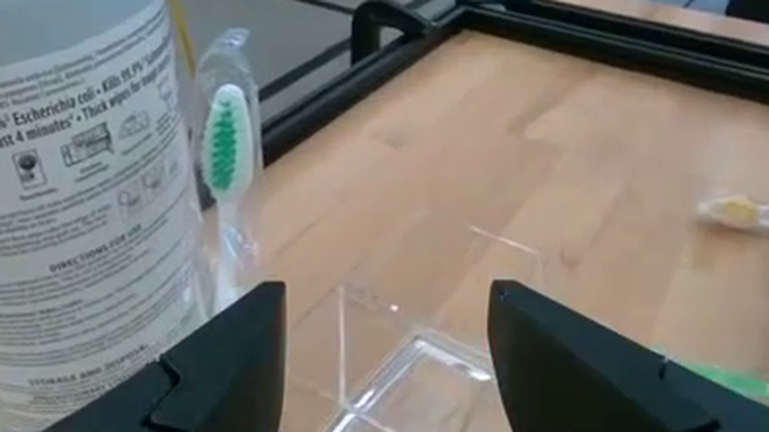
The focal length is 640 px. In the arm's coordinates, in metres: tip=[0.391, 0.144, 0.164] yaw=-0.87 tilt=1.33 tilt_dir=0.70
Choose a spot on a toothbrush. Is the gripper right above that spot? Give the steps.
Toothbrush: at (227, 159)
Where the gripper would land: below the image
Error right in the image ~ -0.037 m
Error up in the image ~ 0.066 m
Image right, in the arm's axes = (cos(yaw), sin(yaw)) = (cos(-0.87), sin(-0.87)) = (0.645, -0.764)
Image up, in the arm's axes = (-sin(yaw), cos(yaw)) = (0.764, 0.645)
Move = error right * image right + error up * image up = -0.037 * (0.645, -0.764) + 0.066 * (0.764, 0.645) = (0.027, 0.071) m
Goal = tip + move = (0.391, 0.144) + (0.027, 0.071) = (0.418, 0.215) m
Distance to move = sqrt(0.027**2 + 0.071**2) = 0.076 m
Lined up (within 0.02 m)? 0.076 >= 0.02, so no
